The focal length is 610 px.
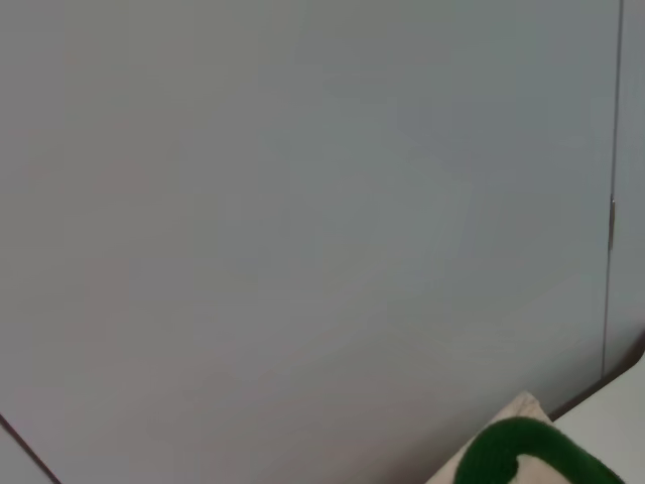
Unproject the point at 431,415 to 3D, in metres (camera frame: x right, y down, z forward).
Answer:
(0.085, 0.126, 0.454)

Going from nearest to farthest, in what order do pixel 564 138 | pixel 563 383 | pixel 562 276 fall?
1. pixel 564 138
2. pixel 562 276
3. pixel 563 383

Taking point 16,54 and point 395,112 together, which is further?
point 395,112

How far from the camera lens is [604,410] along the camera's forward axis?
1.627 ft

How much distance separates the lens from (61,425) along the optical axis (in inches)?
11.77

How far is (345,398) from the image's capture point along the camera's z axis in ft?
1.301

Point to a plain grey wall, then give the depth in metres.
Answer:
[303,202], 0.318 metres

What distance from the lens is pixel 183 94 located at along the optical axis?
0.264 meters

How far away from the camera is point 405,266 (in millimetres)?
375

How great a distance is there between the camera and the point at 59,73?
236mm

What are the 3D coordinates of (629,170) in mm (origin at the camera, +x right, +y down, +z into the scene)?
(220, -52, 435)

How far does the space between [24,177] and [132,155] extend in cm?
4.3

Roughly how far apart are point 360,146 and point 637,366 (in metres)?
0.352

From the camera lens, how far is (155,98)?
0.849ft

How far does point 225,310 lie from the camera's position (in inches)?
12.58

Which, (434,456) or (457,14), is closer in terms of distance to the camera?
(457,14)

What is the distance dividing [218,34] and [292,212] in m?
0.096
